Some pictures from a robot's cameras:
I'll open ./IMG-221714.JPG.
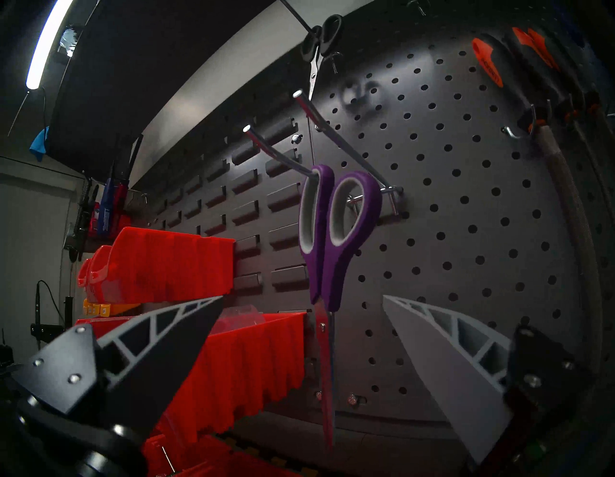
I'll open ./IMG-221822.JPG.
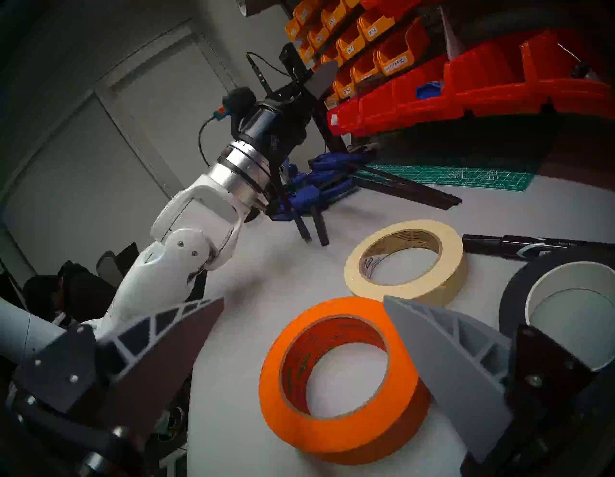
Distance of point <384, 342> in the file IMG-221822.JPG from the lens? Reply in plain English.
14.5 centimetres.

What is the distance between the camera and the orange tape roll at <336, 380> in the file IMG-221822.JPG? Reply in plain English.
Somewhere near 17.7 centimetres.

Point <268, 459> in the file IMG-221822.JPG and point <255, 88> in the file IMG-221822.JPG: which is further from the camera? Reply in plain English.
Farther: point <255, 88> in the file IMG-221822.JPG

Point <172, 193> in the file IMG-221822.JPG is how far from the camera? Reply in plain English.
About 208.6 centimetres from the camera.

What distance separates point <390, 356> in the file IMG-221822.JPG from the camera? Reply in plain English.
About 13.4 centimetres from the camera.

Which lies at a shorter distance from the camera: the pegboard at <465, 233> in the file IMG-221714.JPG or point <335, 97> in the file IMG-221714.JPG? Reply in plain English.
The pegboard at <465, 233> in the file IMG-221714.JPG, it seems.

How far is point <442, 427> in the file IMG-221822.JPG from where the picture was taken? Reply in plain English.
Its depth is about 11.3 centimetres.

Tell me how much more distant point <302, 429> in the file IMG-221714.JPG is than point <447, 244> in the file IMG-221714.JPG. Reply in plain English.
5.3 centimetres behind.

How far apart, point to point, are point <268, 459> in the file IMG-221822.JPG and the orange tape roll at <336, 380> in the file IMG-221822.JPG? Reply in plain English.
My estimate is 7.8 centimetres.

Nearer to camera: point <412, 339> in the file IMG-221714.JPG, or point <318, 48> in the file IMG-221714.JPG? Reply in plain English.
Point <412, 339> in the file IMG-221714.JPG is nearer.

